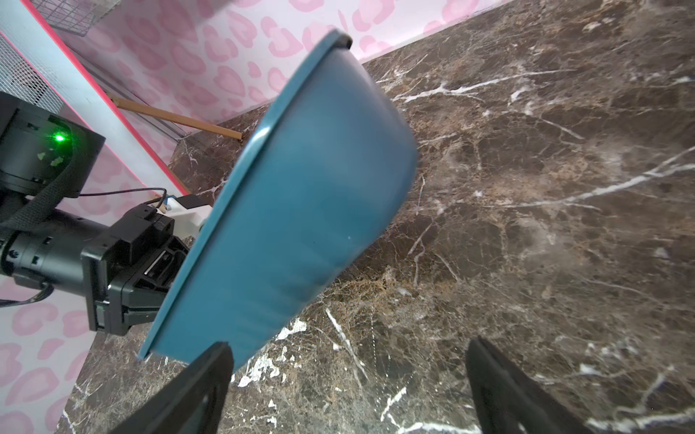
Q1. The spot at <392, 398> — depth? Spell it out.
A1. Twenty-four centimetres

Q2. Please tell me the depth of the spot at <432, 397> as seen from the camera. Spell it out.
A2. Twenty-two centimetres

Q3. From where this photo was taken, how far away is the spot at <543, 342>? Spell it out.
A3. Twenty-one centimetres

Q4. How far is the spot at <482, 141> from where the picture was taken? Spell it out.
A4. Thirty centimetres

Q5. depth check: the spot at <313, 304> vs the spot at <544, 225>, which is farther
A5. The spot at <313, 304>

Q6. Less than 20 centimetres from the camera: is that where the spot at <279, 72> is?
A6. No

